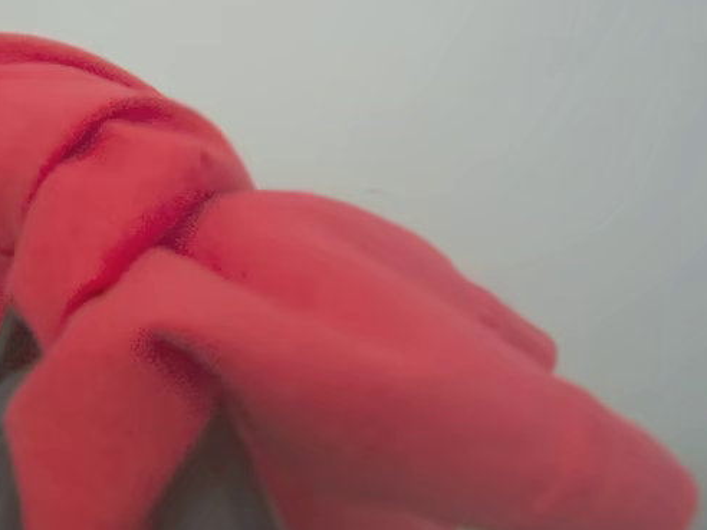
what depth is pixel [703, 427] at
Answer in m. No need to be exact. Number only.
0.60
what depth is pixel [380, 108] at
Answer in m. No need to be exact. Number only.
0.49
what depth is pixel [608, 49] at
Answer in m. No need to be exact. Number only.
0.48
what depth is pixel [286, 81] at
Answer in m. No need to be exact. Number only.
0.48
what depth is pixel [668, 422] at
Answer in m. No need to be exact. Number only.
0.59
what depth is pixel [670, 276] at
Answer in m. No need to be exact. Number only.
0.54
